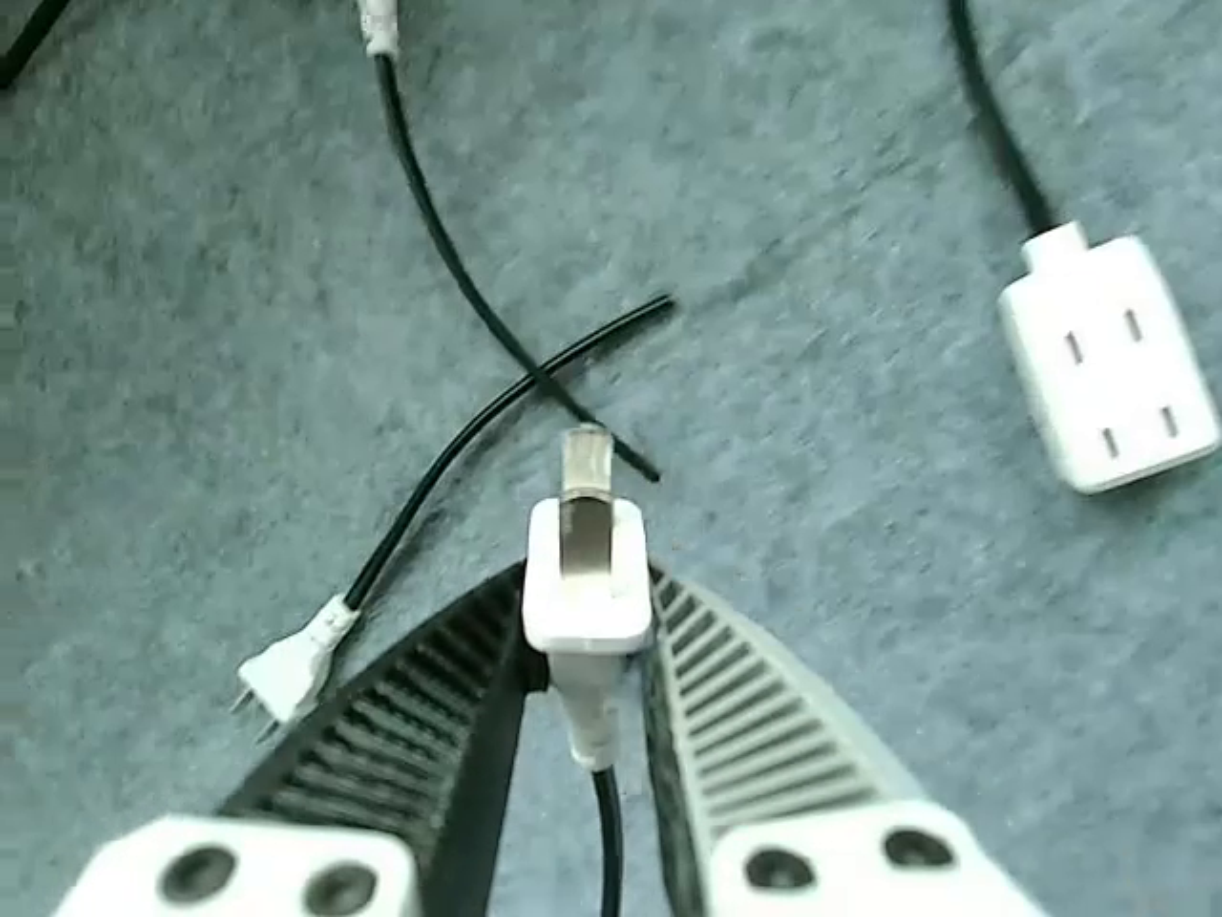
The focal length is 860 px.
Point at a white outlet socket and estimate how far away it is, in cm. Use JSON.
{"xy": [1112, 383], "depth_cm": 18.3}
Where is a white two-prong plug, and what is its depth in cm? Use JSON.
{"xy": [587, 570], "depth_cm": 11.9}
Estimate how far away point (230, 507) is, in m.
0.263
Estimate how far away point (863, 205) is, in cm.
20.7
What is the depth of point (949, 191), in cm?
20.2
